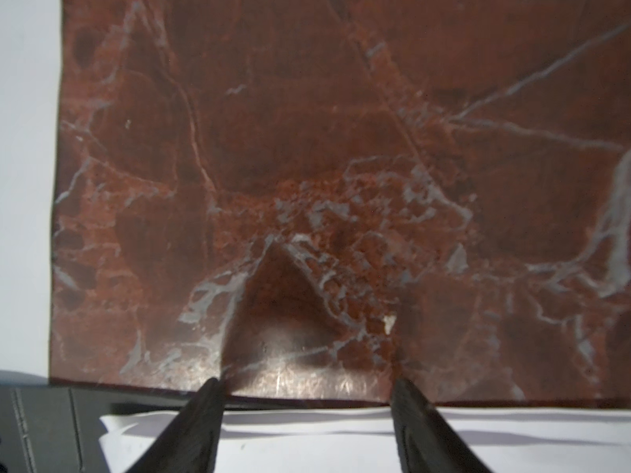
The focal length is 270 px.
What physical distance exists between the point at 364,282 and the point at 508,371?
5.7 cm

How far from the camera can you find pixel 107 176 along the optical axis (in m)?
0.08

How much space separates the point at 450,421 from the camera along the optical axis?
0.10m

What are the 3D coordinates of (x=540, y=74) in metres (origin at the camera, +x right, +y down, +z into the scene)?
(0.061, -0.041, 0.076)

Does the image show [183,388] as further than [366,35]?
Yes

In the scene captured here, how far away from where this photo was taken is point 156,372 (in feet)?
0.32

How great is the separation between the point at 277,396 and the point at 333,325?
34mm

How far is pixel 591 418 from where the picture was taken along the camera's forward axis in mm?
94

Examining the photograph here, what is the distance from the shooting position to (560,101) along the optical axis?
7.7 cm

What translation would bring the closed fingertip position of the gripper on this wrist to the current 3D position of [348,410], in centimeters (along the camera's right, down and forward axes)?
(1.7, 0.8, 0.4)

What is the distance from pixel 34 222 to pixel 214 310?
0.219ft

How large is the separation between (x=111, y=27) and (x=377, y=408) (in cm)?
14.3

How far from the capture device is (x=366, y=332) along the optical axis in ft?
0.30

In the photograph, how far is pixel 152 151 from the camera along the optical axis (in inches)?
3.21

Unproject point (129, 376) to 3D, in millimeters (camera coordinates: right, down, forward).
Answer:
(-71, 50, 98)

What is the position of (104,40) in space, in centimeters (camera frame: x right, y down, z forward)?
(-6.2, -5.4, 7.6)

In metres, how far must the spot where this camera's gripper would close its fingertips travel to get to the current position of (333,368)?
0.01

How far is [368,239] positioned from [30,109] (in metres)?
0.11

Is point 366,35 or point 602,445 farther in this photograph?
point 602,445

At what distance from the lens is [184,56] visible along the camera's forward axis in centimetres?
7.6

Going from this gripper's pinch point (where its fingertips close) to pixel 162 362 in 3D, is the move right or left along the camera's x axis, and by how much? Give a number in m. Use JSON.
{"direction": "left", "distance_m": 0.052}

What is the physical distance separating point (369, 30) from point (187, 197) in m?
0.07

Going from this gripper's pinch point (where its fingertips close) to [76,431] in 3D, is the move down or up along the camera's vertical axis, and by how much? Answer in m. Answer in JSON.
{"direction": "down", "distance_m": 0.022}

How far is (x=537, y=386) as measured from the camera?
94mm
